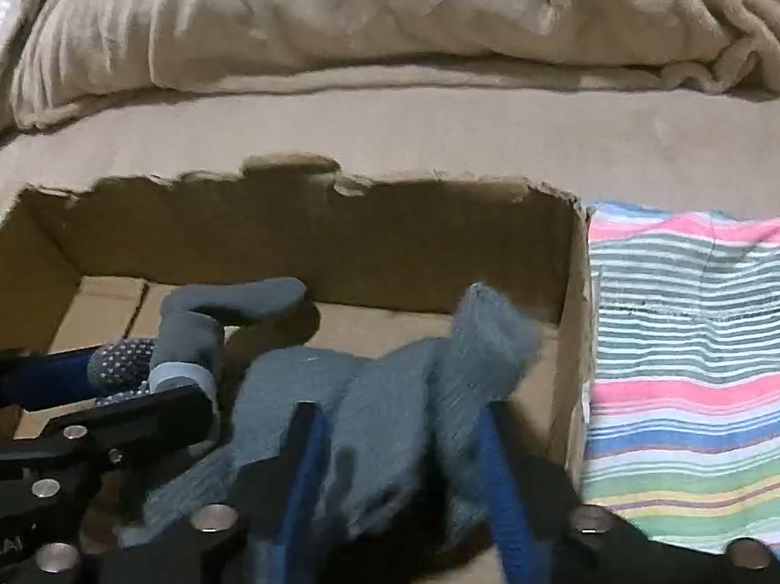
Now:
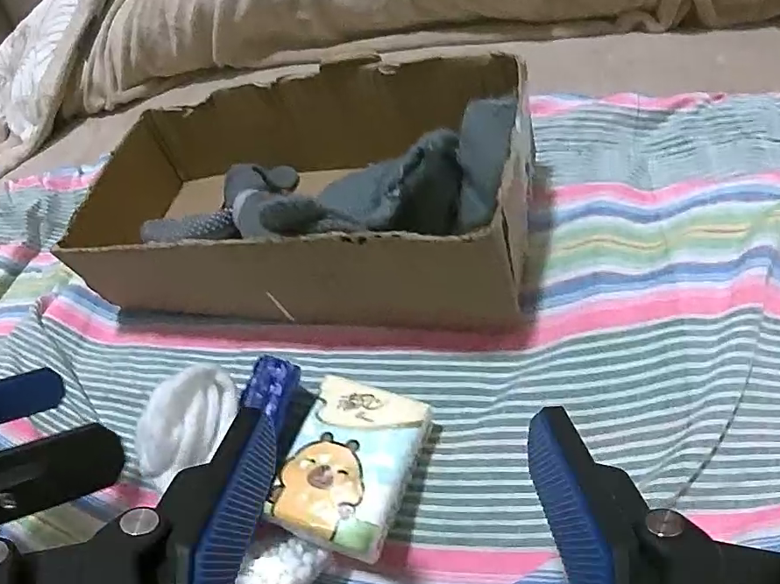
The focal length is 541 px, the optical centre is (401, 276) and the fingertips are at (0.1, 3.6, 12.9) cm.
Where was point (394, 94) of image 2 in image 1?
[360, 214]
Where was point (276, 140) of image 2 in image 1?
[192, 246]
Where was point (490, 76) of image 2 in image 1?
[520, 212]
